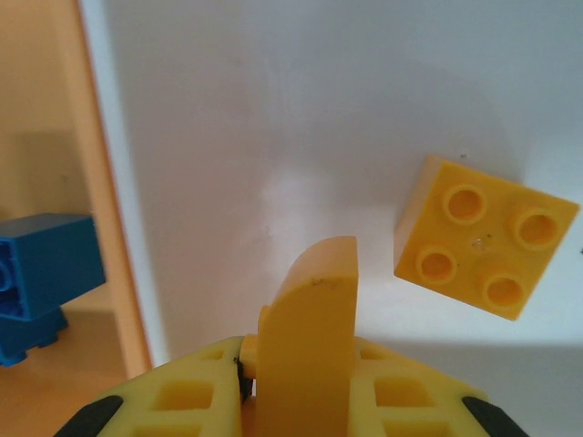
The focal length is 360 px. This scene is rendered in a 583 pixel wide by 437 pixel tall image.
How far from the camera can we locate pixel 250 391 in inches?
2.81

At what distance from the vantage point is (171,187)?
0.490 feet

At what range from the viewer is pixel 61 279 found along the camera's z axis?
0.469 ft

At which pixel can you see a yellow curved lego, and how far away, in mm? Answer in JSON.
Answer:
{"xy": [310, 300], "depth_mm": 62}

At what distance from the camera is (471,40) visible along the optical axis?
0.109 m

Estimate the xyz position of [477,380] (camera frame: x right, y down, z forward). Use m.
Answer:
(0.069, 0.059, 0.132)

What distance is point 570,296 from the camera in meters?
0.118

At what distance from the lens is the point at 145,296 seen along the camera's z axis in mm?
165

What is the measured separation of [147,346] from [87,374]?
46 millimetres

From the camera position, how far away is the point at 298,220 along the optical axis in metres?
0.137

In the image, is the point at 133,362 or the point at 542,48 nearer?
the point at 542,48

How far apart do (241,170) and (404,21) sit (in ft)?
0.244

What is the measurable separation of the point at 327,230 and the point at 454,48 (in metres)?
0.073

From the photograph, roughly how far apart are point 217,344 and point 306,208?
66 mm

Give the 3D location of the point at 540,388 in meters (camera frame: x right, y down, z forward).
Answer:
(0.089, 0.059, 0.126)

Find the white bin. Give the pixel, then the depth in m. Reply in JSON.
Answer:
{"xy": [228, 109], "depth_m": 0.134}

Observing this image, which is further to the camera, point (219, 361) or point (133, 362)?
point (133, 362)

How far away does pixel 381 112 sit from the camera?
0.121m
